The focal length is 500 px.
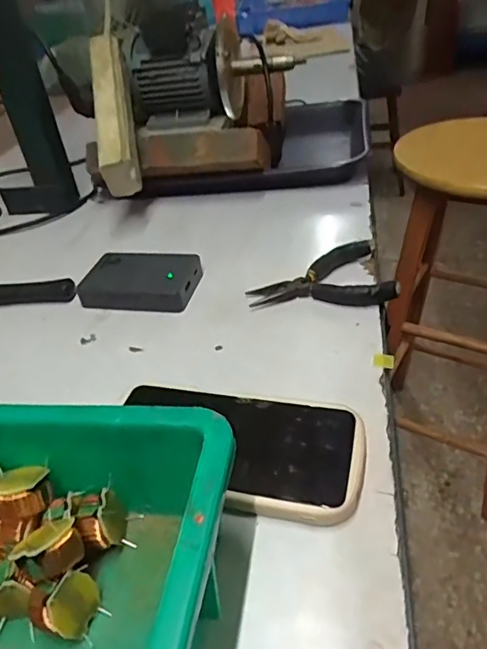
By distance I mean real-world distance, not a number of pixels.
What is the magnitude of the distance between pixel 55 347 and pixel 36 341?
0.075 feet

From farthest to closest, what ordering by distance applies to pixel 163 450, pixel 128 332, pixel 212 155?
pixel 212 155 → pixel 128 332 → pixel 163 450

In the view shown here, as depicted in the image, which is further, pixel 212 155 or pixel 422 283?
pixel 422 283

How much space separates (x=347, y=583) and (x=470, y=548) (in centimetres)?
88.6

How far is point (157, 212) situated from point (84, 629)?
48.3cm

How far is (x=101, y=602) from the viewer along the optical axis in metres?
0.26

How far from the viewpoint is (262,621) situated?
0.24 metres

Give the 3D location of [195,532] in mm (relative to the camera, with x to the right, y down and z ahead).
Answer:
(-19, 82, 201)

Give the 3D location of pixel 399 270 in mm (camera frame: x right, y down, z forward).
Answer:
(326, -113, 1055)

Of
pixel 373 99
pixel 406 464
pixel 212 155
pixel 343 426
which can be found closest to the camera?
pixel 343 426

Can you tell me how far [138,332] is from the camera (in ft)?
1.43

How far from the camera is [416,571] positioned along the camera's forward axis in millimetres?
963

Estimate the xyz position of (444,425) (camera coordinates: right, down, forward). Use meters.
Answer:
(0.488, 0.245, 1.232)

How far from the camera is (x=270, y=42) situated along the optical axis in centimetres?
142.7

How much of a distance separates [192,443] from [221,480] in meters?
0.03

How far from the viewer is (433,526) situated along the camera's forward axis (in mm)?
1029

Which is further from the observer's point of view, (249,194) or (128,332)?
(249,194)

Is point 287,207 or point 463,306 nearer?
point 287,207

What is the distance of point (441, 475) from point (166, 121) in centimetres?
92.4

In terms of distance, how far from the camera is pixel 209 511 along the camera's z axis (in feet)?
0.68

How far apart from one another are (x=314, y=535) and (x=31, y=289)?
0.37 m

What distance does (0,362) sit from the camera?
17.04 inches

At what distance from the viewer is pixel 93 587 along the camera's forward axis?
0.834ft
